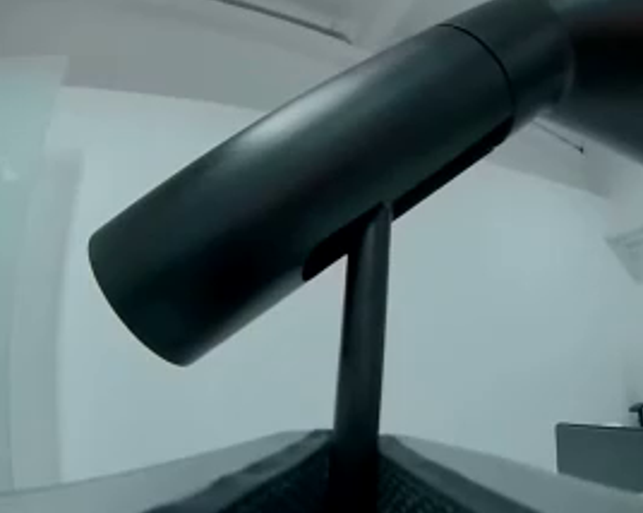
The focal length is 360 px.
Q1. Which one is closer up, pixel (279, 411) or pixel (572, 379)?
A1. pixel (279, 411)

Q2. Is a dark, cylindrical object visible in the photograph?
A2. Yes, it is.

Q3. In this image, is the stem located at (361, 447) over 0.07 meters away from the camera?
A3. yes

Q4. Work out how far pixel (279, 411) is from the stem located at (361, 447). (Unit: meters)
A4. 1.51

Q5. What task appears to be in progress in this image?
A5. It is not clear from this image.

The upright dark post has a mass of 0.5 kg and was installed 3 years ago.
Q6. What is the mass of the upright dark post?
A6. 0.5 kg

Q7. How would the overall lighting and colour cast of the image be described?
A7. Dim, with a cool bluish-green cast

